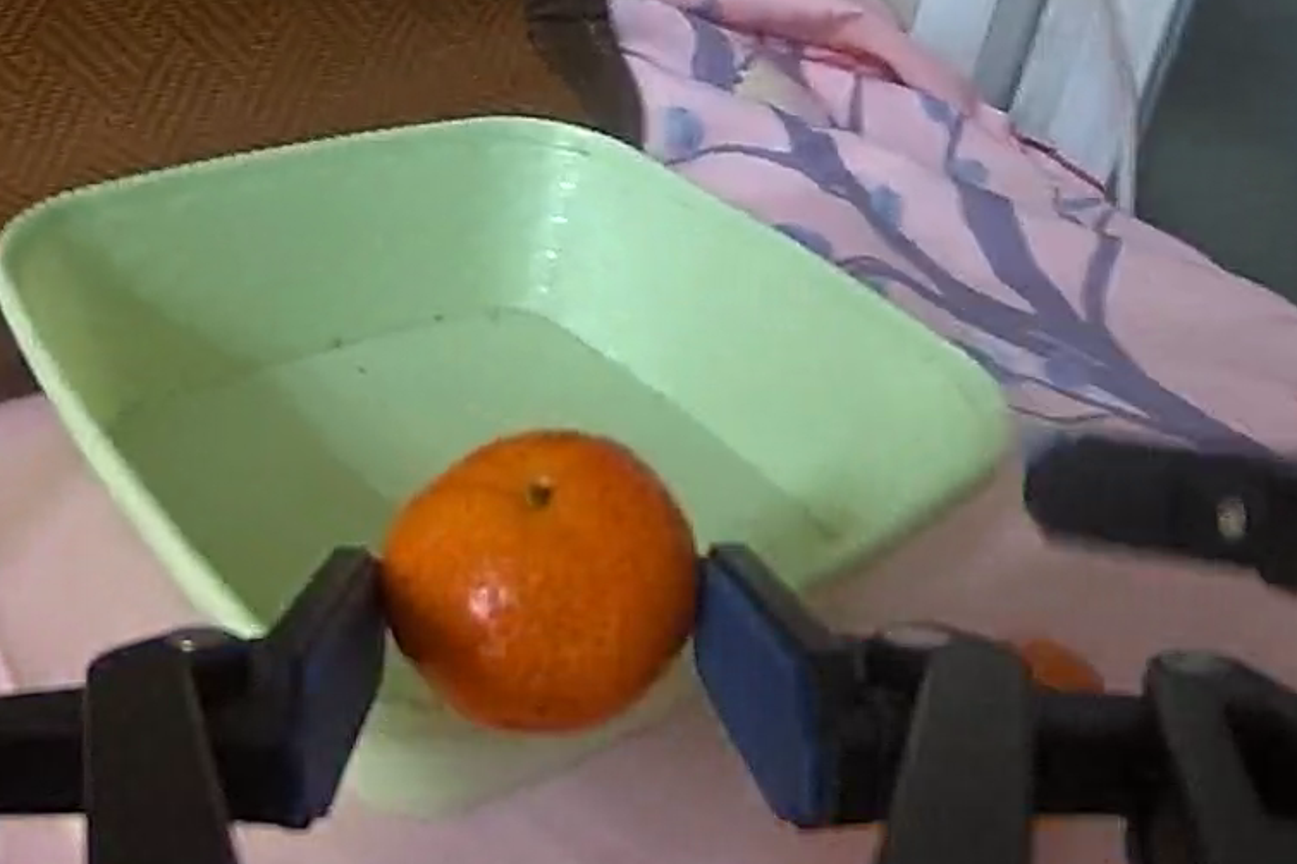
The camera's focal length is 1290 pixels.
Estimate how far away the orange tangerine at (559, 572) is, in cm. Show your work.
True size ≈ 3.5 cm
Opposite edges: (418, 672), (671, 494)
Size in the image = √((671 − 418)² + (672 − 494)²) = 309 px
Distance from the camera = focal length × true size / size in the image = 1290 × 3.5 / 309 = 14.6 cm
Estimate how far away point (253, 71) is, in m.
0.381
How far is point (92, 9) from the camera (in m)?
0.340
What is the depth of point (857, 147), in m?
0.455
